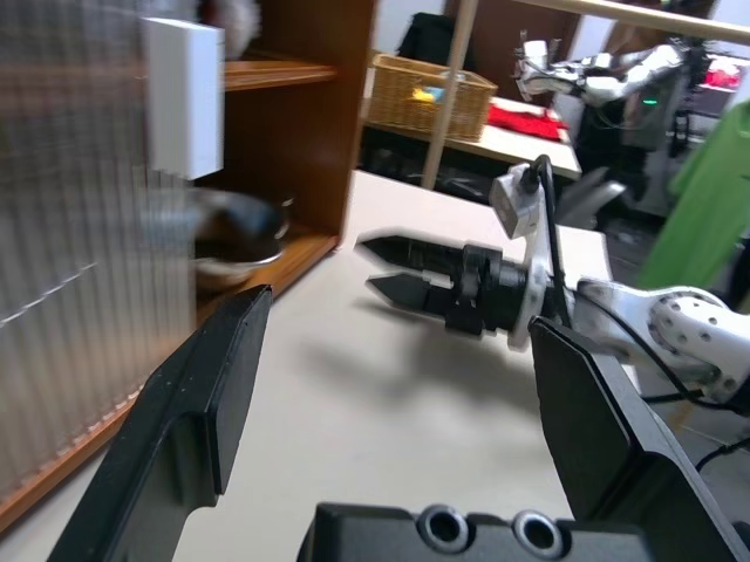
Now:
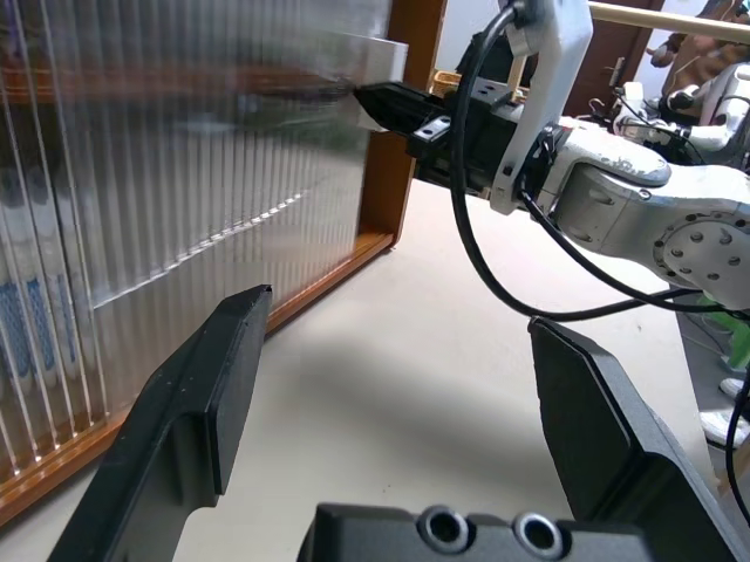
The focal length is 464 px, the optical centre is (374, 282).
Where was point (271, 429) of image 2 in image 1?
hidden
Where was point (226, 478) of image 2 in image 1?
on the gripper
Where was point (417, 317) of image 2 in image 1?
[365, 324]
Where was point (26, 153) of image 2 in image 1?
out of view
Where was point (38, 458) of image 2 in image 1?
out of view
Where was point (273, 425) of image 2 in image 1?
hidden
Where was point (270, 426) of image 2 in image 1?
hidden
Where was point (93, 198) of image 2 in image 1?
out of view
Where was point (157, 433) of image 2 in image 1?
on the gripper
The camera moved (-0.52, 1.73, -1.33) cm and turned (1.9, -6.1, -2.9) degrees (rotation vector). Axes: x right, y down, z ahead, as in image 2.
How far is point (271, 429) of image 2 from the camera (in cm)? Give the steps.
In image 1: hidden, so can't triangulate
Depth by eye: about 25.6 cm
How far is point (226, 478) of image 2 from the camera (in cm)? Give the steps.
In image 1: it moves with the camera, so can't triangulate
Depth by eye: about 7.8 cm
